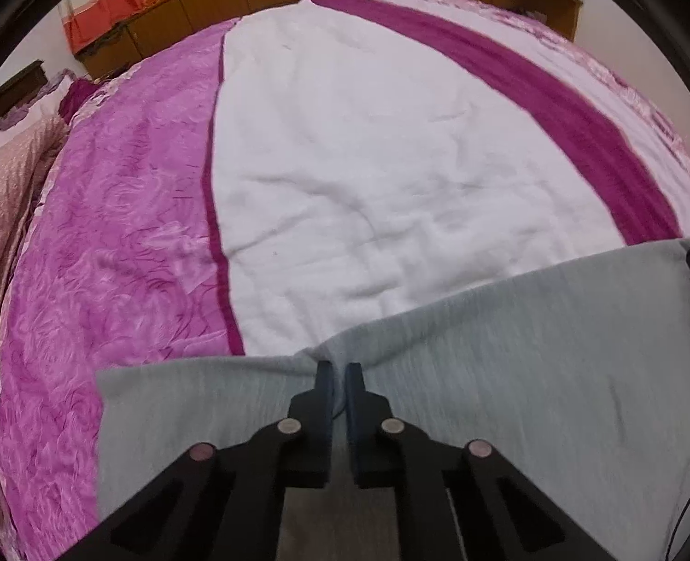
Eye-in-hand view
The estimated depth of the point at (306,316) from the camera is 13.8 centimetres.
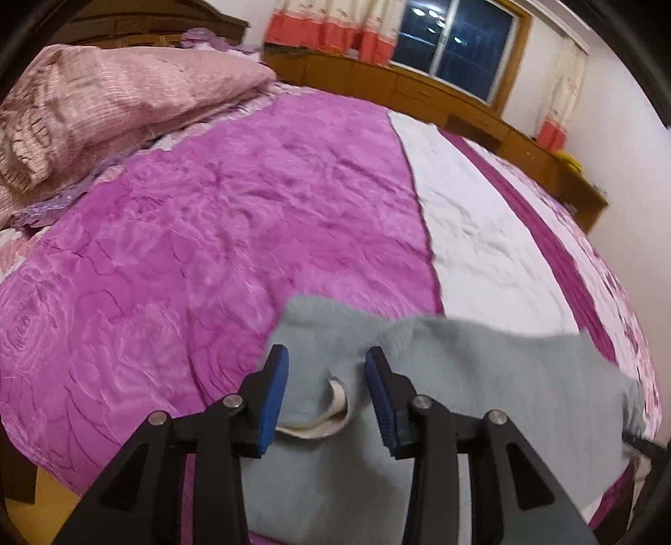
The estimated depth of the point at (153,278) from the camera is 15.4 centimetres.
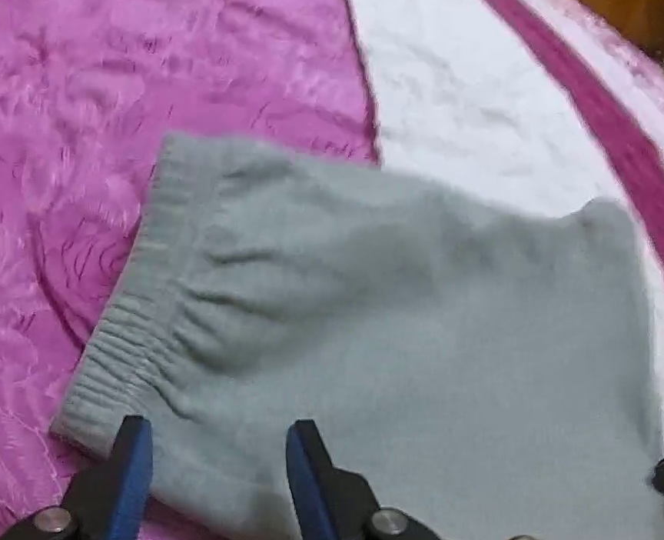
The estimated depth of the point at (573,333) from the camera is 22.5 centimetres.
